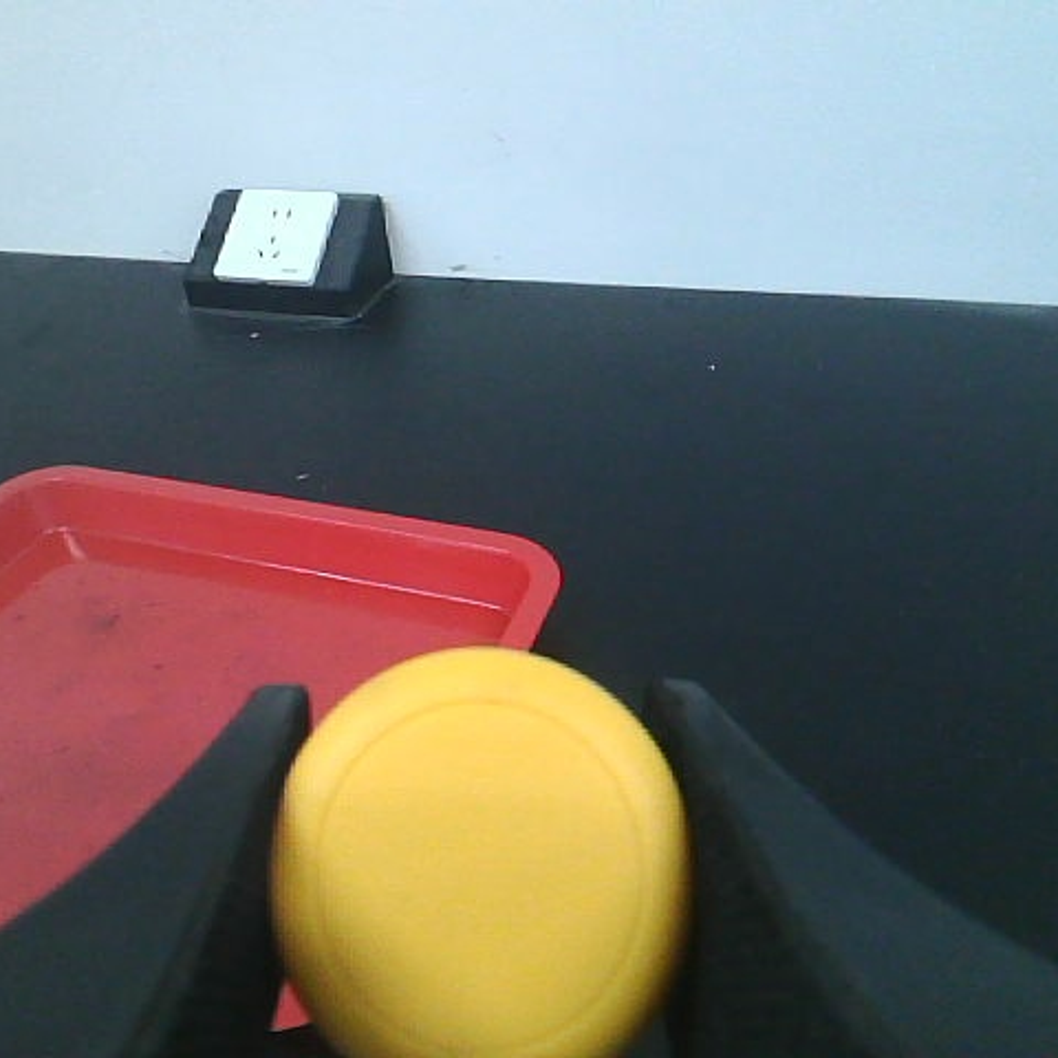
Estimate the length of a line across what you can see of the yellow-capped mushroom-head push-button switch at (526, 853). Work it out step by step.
Real size ≈ 3.4 cm
Edges: (276, 853), (686, 853)
Apparent size = 686 − 276 = 410 px
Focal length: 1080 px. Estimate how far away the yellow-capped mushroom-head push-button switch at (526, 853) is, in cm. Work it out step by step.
Distance = focal length × real size / apparent size = 1080 × 3.4 / 410 = 9.0 cm
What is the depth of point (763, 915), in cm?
7.7
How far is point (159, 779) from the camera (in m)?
0.462
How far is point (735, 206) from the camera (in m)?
0.800
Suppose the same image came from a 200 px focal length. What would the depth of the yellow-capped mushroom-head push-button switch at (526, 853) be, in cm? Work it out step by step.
Distance = focal length × real size / apparent size = 200 × 3.4 / 410 = 1.7 cm
